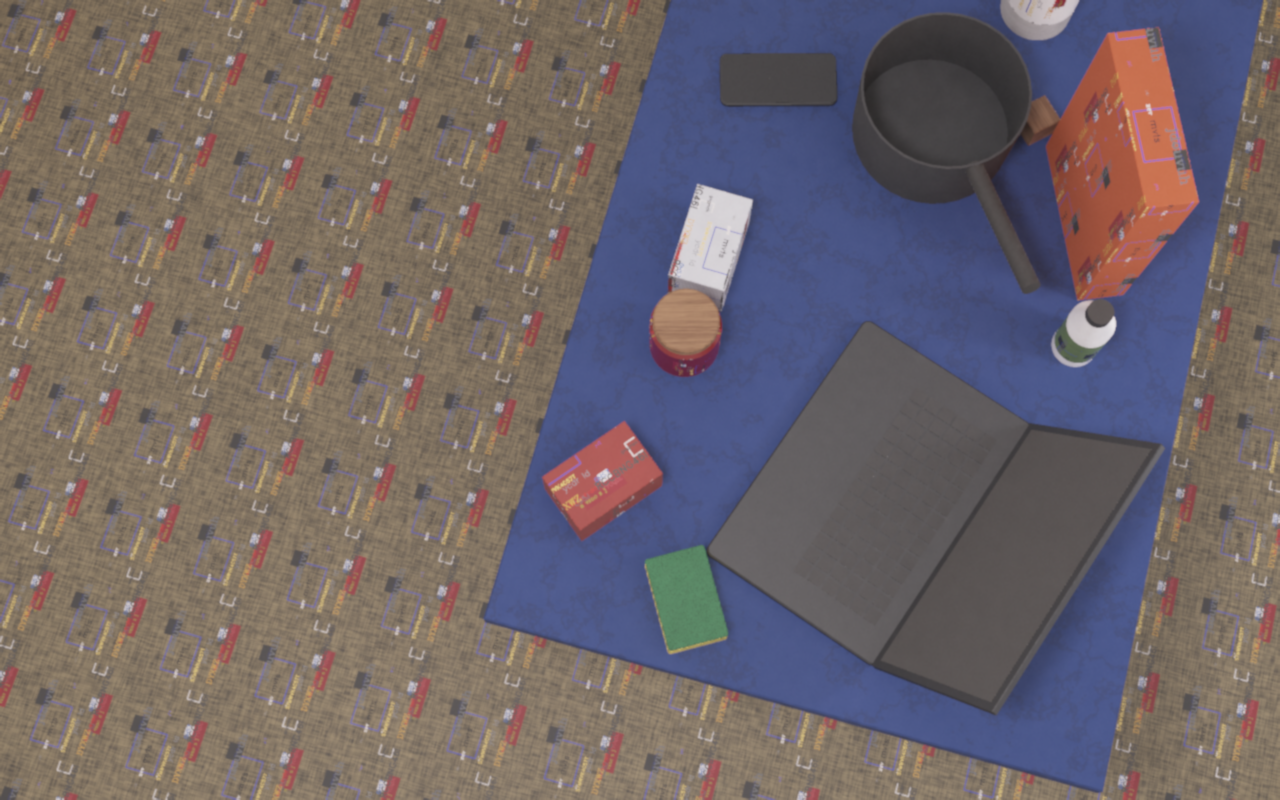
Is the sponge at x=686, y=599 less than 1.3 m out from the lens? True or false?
False.

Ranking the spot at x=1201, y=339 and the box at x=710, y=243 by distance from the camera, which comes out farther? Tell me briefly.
It would be the spot at x=1201, y=339.

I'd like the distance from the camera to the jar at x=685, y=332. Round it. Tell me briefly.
2.0 m or so.

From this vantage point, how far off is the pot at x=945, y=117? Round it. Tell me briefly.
2.2 m or so.

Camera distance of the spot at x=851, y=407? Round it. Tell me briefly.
Approximately 2.0 m.

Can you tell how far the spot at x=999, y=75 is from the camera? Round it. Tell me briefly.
Roughly 2.1 m.

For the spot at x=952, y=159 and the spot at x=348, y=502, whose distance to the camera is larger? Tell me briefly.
The spot at x=348, y=502 is the farther one.

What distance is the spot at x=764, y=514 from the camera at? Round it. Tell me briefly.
Estimated at 2.0 m.

